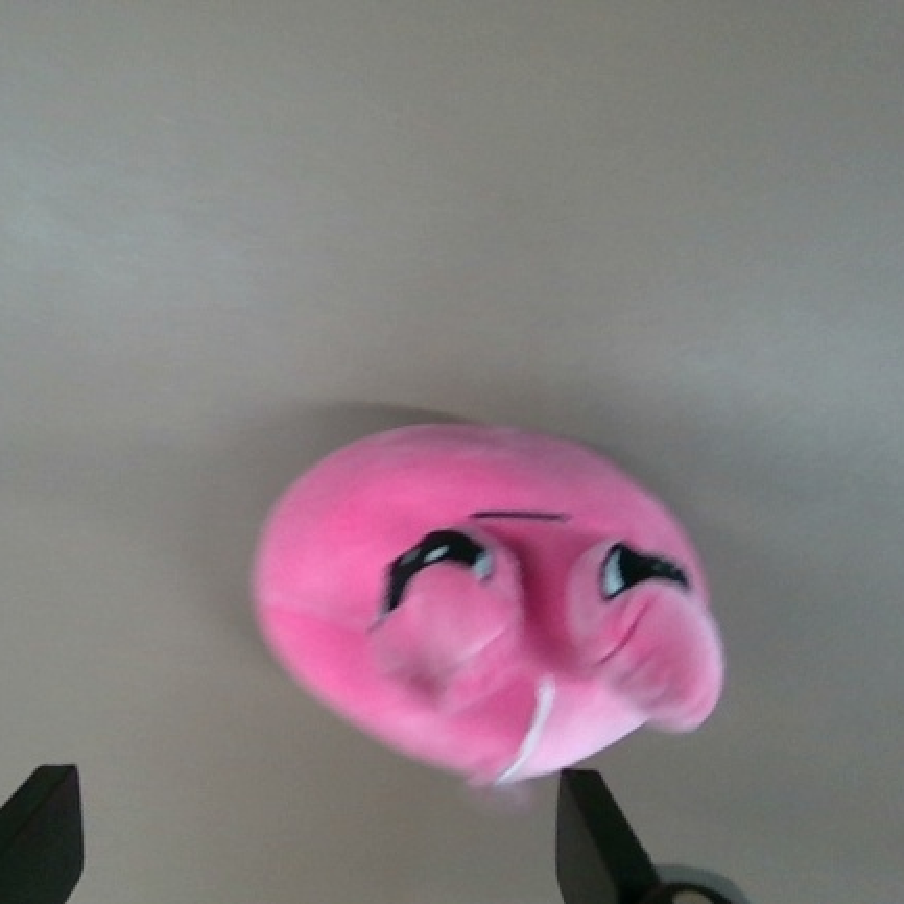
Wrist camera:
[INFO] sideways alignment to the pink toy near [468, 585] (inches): 1.6 right
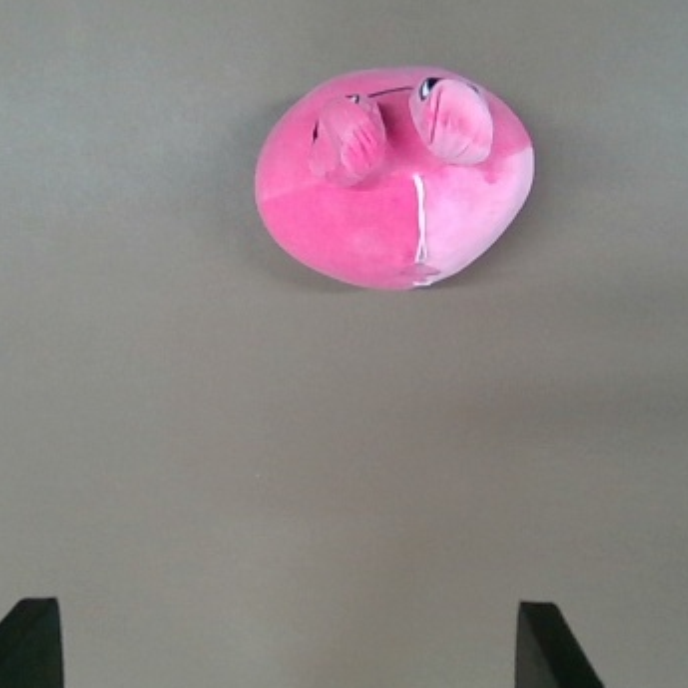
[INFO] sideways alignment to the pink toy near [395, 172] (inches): 1.8 right
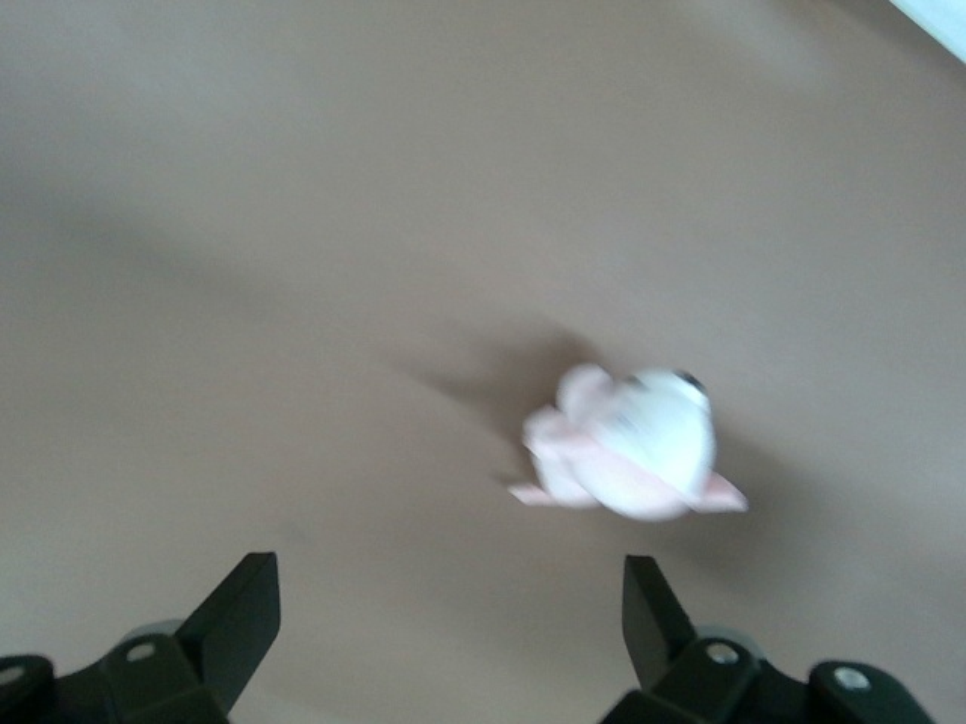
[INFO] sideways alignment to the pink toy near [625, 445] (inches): 4.1 right
